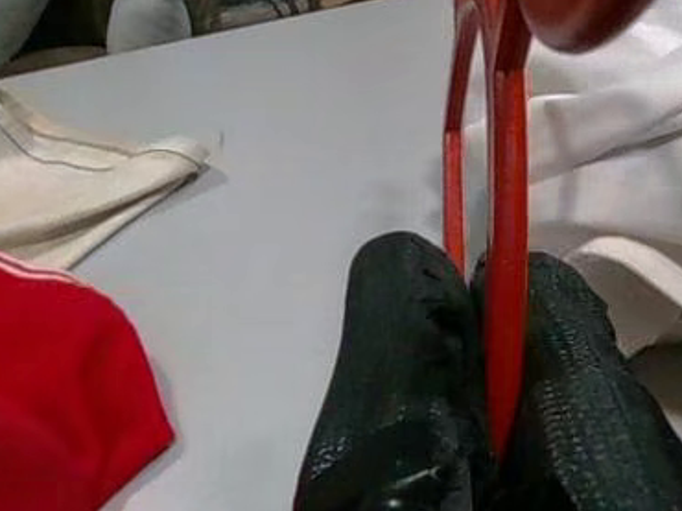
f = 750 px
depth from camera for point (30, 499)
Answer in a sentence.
The depth of point (30, 499) is 19.5 centimetres.

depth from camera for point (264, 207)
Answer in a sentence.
The depth of point (264, 207) is 39.3 centimetres.

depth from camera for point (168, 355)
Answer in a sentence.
The depth of point (168, 355) is 30.5 centimetres.

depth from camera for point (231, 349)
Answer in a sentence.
The depth of point (231, 349) is 29.9 centimetres.

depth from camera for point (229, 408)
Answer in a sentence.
The depth of point (229, 408) is 27.1 centimetres.

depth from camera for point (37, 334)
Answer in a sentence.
The depth of point (37, 334) is 28.0 centimetres.

